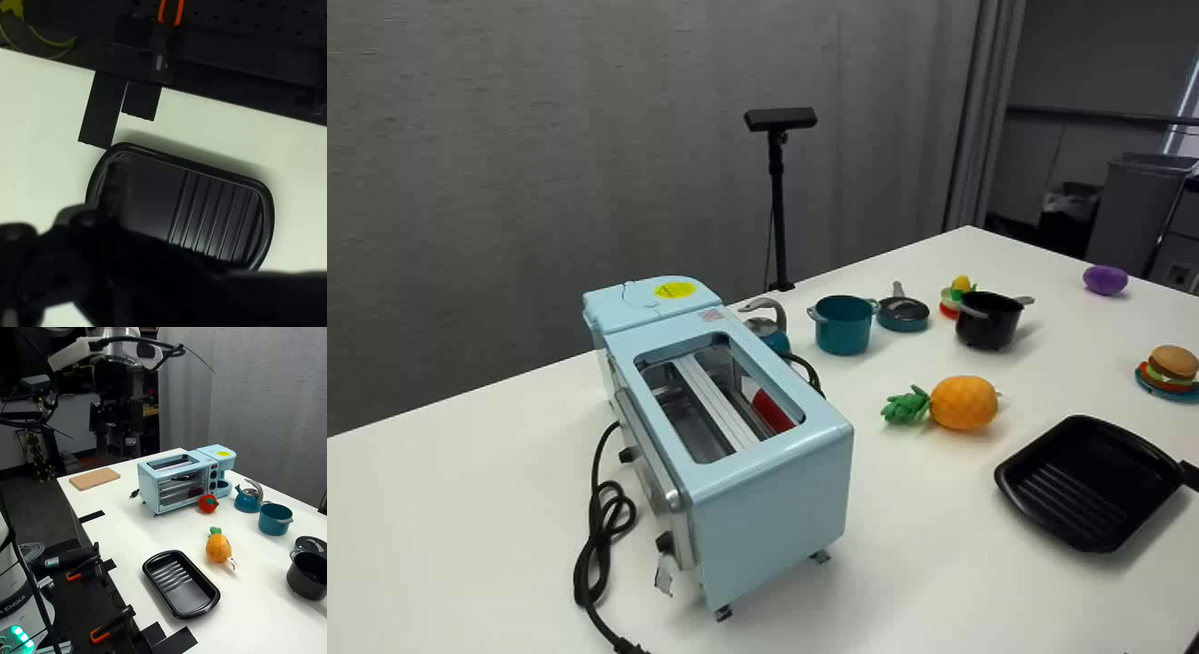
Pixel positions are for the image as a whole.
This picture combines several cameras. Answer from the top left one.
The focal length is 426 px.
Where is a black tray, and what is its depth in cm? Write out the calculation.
Location: (216, 214)
Opposite edges: (94, 169), (272, 232)
Apparent size = √((272 - 94)² + (232 - 169)²) = 189 px
Actual size ≈ 26.0 cm
Depth = focal length × actual size / apparent size = 426 × 26.0 / 189 = 58.6 cm
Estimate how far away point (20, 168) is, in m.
0.647
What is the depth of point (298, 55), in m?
0.539
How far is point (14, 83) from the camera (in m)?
0.643
